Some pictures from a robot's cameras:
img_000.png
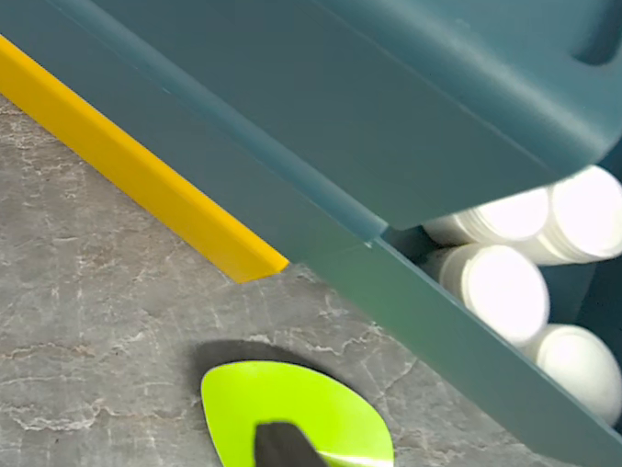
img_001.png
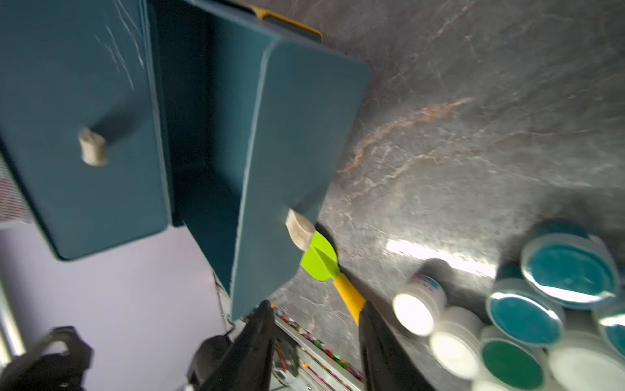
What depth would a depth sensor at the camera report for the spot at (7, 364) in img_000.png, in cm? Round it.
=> 28 centimetres
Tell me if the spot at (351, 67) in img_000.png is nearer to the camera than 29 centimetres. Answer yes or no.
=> yes
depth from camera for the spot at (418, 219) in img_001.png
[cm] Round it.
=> 19 centimetres
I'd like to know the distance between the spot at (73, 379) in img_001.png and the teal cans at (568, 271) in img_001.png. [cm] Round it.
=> 42 centimetres
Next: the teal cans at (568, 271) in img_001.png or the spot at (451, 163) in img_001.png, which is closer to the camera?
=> the teal cans at (568, 271) in img_001.png
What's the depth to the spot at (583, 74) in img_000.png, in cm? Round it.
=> 13 centimetres
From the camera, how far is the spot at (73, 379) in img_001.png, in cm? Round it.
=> 23 centimetres
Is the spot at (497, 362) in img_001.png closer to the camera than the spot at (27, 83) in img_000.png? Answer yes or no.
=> yes
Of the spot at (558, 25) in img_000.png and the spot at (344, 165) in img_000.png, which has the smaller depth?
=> the spot at (558, 25) in img_000.png
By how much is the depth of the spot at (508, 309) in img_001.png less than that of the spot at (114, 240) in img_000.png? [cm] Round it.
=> 18 centimetres
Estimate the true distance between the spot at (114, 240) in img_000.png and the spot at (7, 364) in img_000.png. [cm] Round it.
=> 8 centimetres
